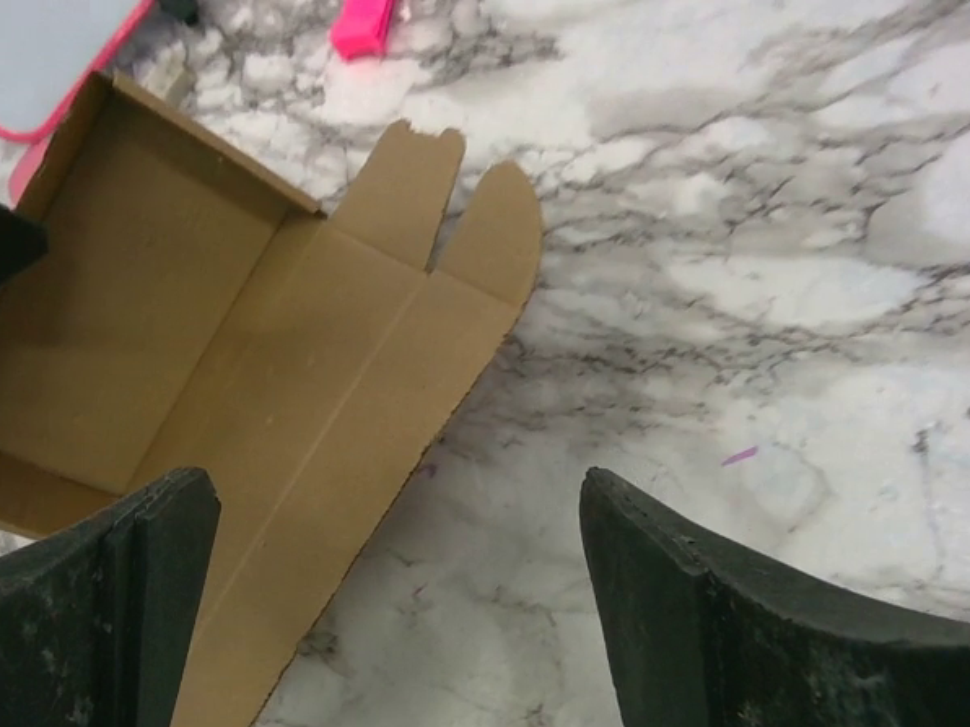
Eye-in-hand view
Prompt: Which half of the photo could you skip when looking for the part of the box at <235, 334>, left or right?
1: right 2: left
Response: 1

Prompt: Which of the image's two halves, right or left, should you print if you want the part of the box at <235, 334> in the print?
1: right 2: left
Response: 2

